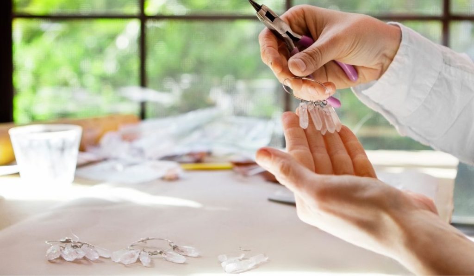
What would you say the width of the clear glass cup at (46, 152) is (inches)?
3.1 inches
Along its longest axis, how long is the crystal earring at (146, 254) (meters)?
0.078 meters
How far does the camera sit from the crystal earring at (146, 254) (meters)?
0.644 meters
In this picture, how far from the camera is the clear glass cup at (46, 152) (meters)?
0.847 meters
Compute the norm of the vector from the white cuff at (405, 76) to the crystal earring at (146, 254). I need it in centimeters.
36.6 centimeters
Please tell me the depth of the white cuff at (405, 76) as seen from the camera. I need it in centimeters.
81.4 centimeters
